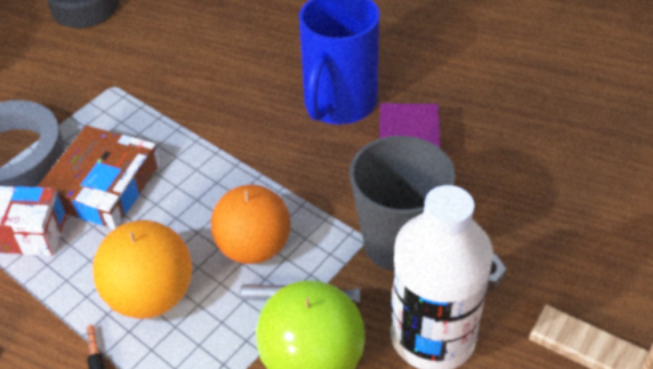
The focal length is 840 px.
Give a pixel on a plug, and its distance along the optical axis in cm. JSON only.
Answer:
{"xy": [95, 361], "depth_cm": 63.2}

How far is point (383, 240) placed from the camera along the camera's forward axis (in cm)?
66.1

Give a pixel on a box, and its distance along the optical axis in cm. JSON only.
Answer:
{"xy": [101, 175], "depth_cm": 73.6}

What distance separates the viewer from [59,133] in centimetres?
78.6

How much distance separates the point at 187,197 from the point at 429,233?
0.281 meters

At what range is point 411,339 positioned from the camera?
617 mm

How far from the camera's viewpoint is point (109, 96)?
0.847 m

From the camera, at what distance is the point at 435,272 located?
554 mm

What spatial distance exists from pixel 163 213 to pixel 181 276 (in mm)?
116

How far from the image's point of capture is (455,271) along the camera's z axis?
55.3 cm

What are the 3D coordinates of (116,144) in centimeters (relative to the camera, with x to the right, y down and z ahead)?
(-19.4, -3.7, 76.0)

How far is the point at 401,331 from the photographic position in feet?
2.039

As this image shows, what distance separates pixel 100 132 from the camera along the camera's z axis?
77.1 centimetres

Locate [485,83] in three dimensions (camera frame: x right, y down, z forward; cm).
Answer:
(15.7, -10.1, 84.5)
